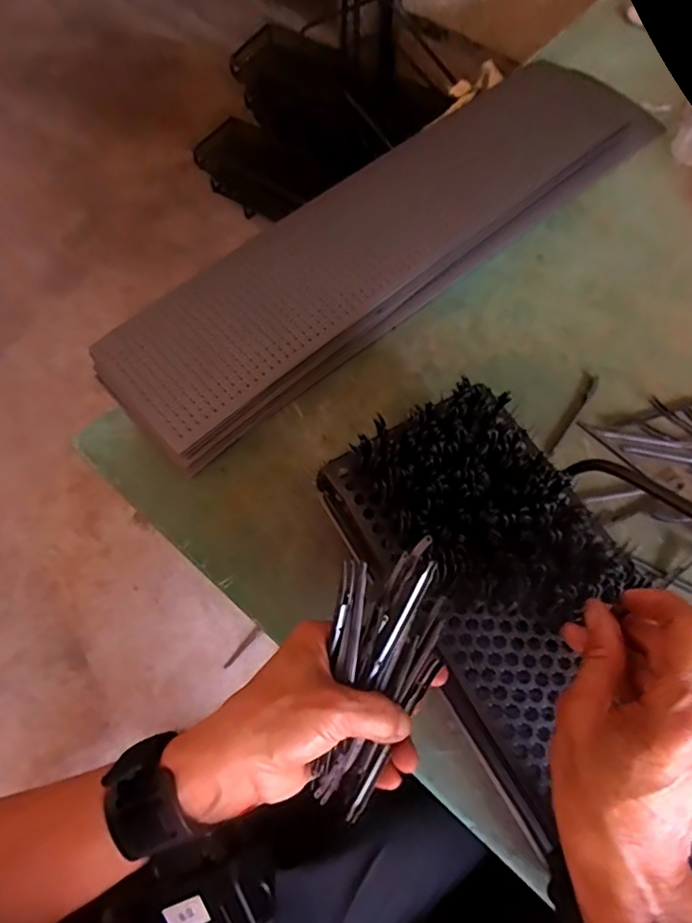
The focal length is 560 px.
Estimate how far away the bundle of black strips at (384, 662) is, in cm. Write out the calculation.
Edges: (426, 537), (346, 822)
Real span ~ 16.0 cm
Span in the image = sqrt((426 - 346)**2 + (822 - 537)**2) = 296 px
Depth = focal length * real span / span in the image = 560 * 16.0 / 296 = 30.3 cm
